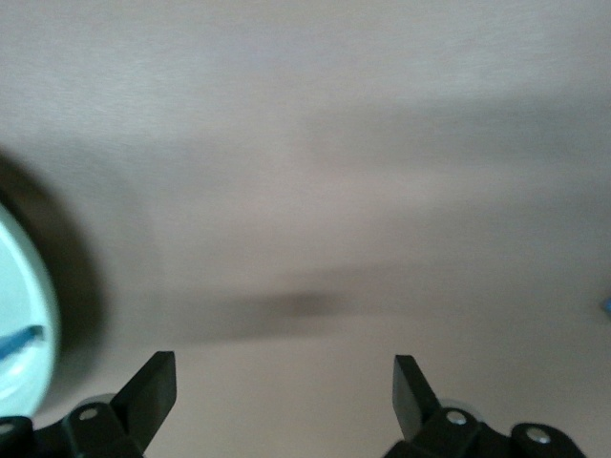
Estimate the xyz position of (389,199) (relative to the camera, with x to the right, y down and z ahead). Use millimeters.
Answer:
(44, -18, 201)

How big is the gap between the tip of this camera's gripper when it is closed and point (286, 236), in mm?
74

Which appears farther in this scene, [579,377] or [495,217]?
[579,377]

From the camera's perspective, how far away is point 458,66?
0.18m

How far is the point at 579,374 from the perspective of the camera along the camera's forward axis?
0.23 m

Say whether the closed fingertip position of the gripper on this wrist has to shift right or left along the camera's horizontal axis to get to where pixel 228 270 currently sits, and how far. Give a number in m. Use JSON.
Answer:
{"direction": "left", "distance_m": 0.036}

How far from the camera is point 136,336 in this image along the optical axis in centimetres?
22.7

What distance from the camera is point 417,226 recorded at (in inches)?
8.10

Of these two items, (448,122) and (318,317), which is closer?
(448,122)

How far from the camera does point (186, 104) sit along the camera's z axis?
0.19 metres

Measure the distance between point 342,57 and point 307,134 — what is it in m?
0.04

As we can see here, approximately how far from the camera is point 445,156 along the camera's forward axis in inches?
7.65

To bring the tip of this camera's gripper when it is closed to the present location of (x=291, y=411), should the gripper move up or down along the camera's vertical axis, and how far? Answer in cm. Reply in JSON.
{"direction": "down", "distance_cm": 5.6}

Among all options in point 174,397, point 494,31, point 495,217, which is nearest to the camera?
point 174,397

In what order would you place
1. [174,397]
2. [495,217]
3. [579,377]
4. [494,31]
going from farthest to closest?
[579,377] > [495,217] > [494,31] > [174,397]

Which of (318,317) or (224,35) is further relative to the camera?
(318,317)

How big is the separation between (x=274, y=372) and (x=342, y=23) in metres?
0.20

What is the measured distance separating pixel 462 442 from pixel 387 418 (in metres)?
0.17

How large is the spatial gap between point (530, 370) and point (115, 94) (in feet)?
0.95

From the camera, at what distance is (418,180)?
198 millimetres

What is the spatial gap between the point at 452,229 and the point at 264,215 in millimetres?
104

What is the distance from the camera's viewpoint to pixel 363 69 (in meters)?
0.18

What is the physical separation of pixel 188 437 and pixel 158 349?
0.07 meters

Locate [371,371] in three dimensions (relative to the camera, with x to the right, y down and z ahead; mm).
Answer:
(40, 88, 234)

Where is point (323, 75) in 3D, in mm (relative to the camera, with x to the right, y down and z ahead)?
(7, -78, 183)

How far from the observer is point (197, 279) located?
216 millimetres

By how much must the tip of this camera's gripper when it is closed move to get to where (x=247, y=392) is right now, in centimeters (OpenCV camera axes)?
(-2.9, 4.1, 7.5)
